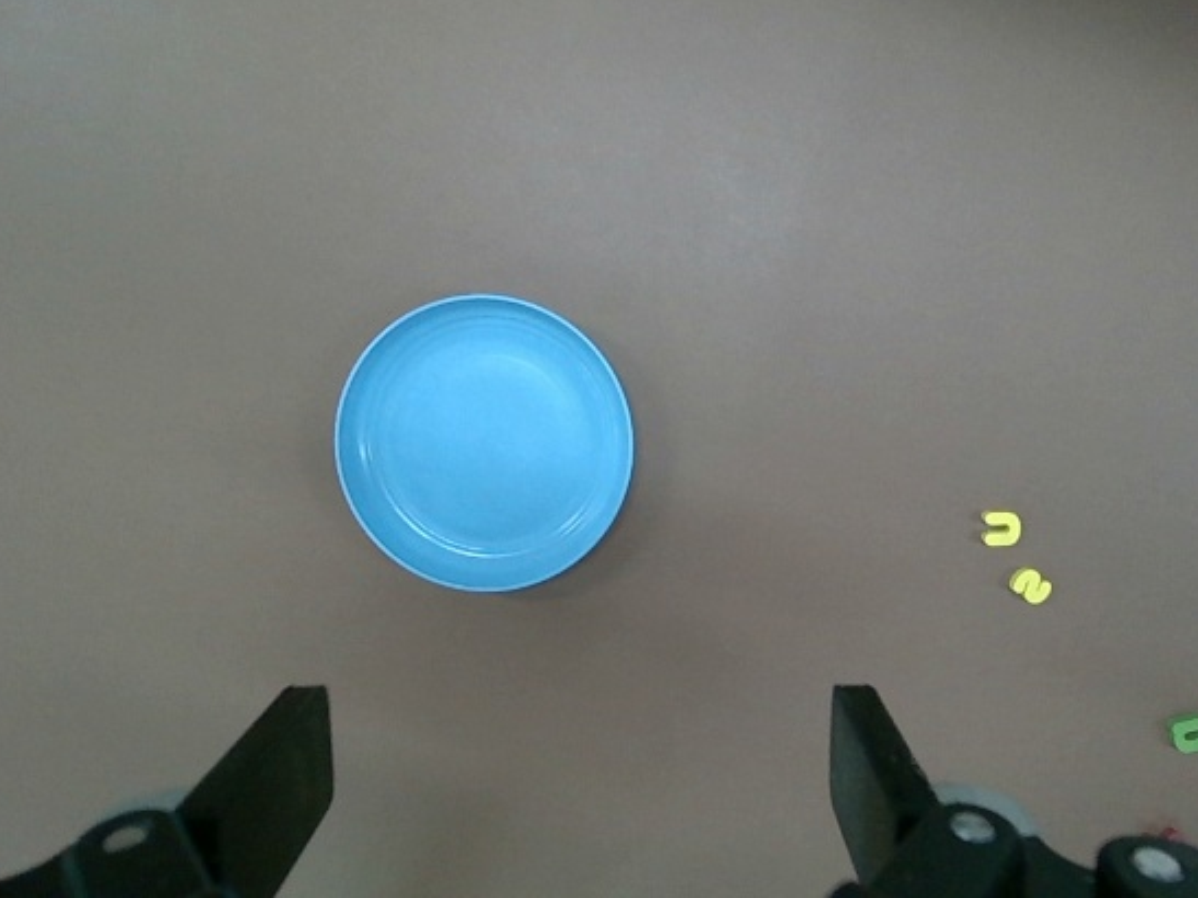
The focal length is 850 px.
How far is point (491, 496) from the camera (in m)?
0.581
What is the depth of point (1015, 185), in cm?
56.2
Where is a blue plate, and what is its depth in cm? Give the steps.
Location: (482, 428)
Edge pixels: (336, 443), (631, 443)
Size in the image = 631 - 336 = 295 px
True size ≈ 19.7 cm
Depth = focal length * true size / size in the image = 850 * 19.7 / 295 = 56.8 cm
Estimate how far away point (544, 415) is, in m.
0.577
